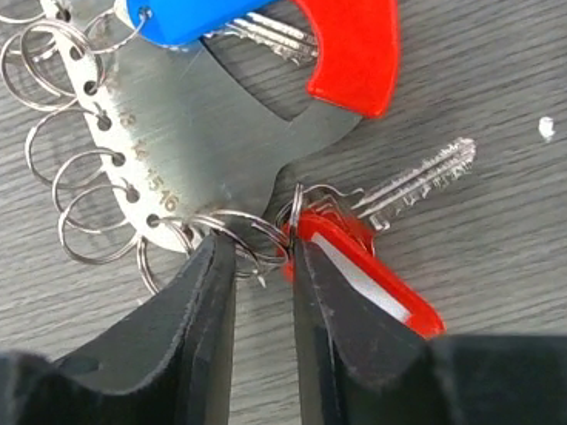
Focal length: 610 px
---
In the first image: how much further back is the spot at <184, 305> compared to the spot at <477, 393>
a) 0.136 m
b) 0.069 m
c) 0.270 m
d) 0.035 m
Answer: b) 0.069 m
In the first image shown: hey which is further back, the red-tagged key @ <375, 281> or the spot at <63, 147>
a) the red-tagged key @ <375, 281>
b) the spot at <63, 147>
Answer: b) the spot at <63, 147>
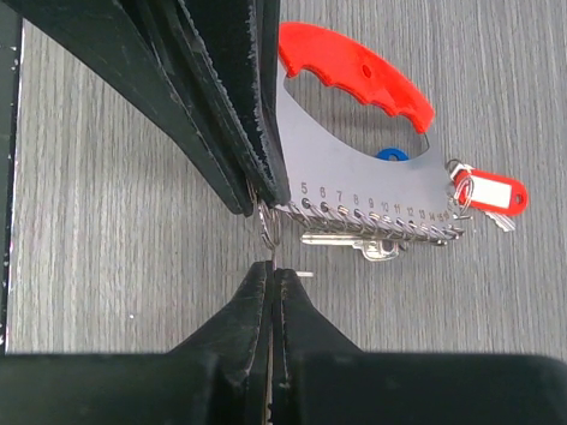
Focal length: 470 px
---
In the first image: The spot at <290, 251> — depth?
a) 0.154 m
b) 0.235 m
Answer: a) 0.154 m
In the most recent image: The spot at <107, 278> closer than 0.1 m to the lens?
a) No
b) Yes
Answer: a) No
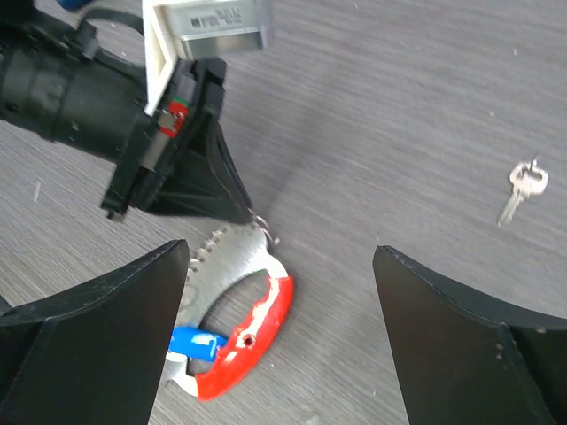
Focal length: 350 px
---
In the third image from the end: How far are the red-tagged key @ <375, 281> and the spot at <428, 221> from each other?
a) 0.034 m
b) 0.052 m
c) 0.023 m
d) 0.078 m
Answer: c) 0.023 m
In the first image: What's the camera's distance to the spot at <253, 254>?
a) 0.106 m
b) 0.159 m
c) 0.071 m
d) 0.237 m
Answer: b) 0.159 m
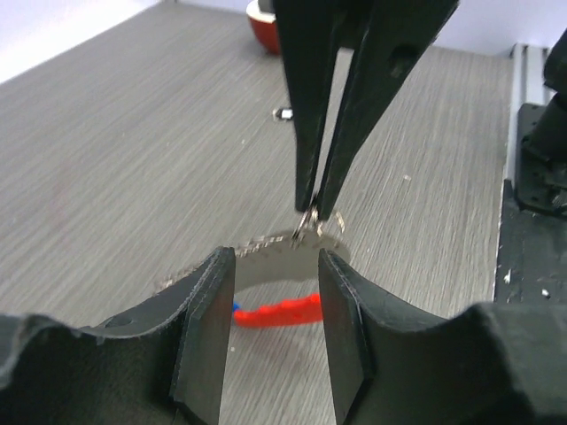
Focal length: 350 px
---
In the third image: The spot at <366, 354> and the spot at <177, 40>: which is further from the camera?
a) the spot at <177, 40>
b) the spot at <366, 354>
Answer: b) the spot at <366, 354>
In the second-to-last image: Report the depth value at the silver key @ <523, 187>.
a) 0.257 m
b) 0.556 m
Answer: a) 0.257 m
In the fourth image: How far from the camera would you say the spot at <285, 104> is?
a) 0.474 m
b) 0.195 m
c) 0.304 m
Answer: a) 0.474 m
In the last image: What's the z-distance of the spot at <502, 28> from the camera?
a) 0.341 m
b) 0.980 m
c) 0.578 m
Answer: c) 0.578 m
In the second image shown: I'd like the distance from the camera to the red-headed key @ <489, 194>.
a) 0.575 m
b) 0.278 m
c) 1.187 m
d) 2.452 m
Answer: b) 0.278 m
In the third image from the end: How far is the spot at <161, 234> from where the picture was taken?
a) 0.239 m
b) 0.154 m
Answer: a) 0.239 m
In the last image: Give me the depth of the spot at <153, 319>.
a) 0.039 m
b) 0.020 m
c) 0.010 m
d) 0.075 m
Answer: d) 0.075 m
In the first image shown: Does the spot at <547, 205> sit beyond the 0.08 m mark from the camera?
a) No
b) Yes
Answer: b) Yes
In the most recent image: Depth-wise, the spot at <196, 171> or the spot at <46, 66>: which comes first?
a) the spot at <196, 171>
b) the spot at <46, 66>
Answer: a) the spot at <196, 171>
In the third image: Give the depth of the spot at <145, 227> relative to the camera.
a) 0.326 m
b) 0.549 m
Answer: a) 0.326 m
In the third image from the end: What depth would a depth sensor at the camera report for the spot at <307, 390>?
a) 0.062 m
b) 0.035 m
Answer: b) 0.035 m
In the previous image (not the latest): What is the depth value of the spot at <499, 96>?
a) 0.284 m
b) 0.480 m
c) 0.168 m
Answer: a) 0.284 m
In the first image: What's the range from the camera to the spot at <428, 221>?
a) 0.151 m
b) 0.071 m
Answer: a) 0.151 m
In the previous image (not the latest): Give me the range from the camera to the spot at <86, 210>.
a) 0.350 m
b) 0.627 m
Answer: a) 0.350 m
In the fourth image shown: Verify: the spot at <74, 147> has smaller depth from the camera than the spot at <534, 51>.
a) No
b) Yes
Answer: b) Yes
